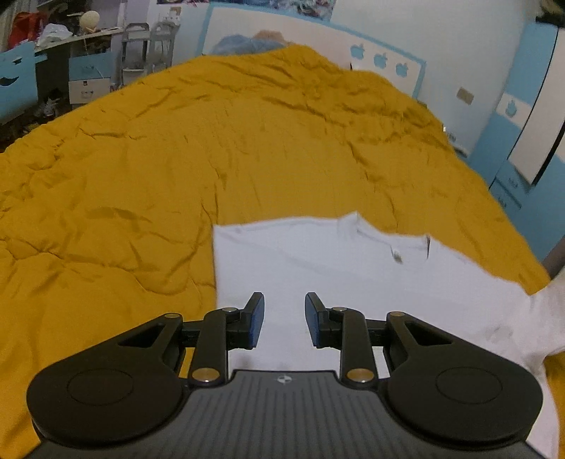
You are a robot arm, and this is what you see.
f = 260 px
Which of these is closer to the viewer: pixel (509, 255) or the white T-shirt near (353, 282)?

The white T-shirt near (353, 282).

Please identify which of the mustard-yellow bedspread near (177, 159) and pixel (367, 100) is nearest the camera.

The mustard-yellow bedspread near (177, 159).

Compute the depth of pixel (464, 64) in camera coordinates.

Around 1.402 m.

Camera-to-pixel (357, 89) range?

Around 1.195 m.

